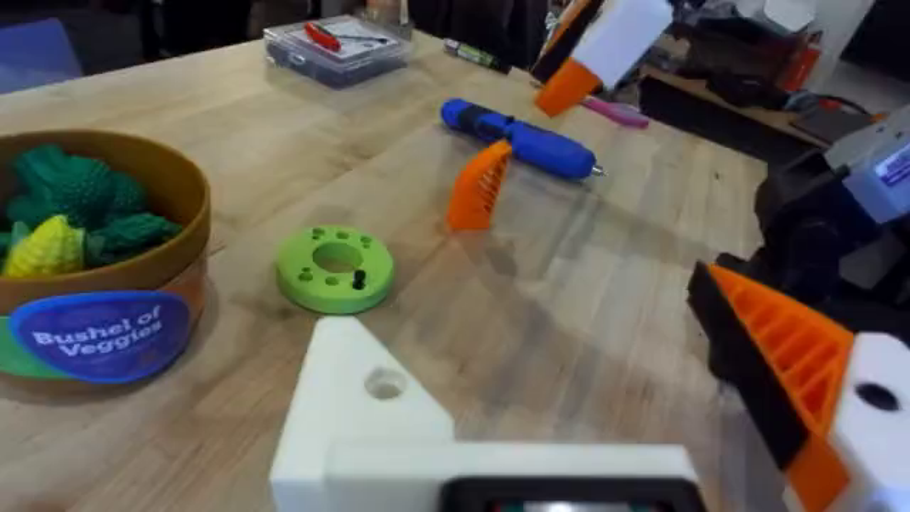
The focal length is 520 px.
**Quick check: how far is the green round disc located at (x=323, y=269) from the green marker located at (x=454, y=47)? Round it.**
About 69 cm

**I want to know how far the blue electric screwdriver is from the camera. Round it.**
About 62 cm

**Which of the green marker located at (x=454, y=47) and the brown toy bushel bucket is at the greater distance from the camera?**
The green marker

